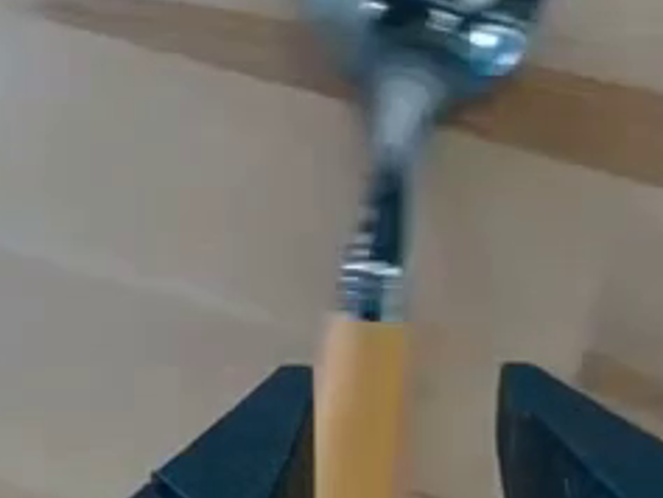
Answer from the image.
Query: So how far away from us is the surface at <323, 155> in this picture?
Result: 165mm
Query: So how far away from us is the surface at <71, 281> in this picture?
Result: 175mm
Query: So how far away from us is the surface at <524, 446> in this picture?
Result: 95mm
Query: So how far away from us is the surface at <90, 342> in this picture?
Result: 176mm
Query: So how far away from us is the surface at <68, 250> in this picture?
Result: 174mm
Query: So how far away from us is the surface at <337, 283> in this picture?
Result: 168mm
